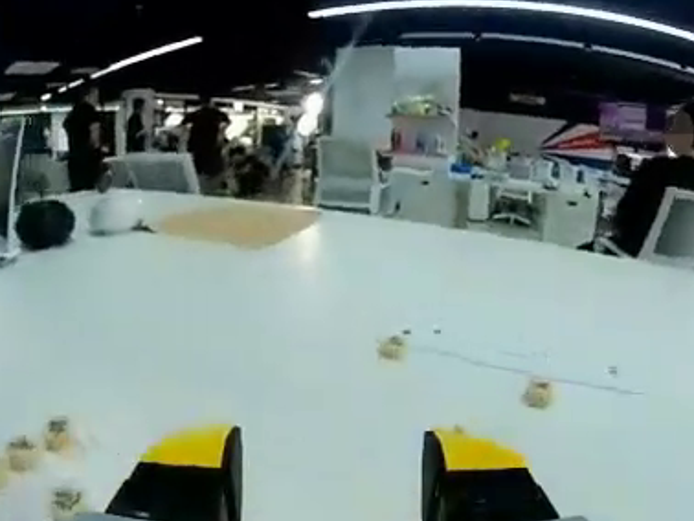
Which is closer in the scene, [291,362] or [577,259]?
[291,362]

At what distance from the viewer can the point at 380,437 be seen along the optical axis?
25.0cm

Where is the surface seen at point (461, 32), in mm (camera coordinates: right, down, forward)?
(1572, -3043, 4401)

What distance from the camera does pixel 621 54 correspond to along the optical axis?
377.1cm

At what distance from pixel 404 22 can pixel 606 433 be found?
5.24 meters

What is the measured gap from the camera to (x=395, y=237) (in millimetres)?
818

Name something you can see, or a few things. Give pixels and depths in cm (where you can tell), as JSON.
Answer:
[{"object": "wide white table", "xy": [287, 285], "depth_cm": 52.5}, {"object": "brown mat", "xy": [228, 222]}]

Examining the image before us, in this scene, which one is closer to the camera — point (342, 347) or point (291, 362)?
point (291, 362)

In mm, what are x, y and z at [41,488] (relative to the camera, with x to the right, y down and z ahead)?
(-182, 141, 149)

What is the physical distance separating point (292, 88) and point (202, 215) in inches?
174.65

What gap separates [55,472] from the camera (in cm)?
16.6

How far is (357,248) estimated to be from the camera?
71.8 cm

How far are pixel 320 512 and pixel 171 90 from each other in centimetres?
570.8

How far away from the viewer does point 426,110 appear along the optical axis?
3.70m

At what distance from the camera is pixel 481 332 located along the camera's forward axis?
40.8 centimetres

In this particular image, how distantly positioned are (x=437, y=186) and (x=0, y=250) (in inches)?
117.29

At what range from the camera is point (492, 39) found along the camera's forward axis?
14.362 feet

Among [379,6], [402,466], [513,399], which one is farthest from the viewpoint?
[379,6]
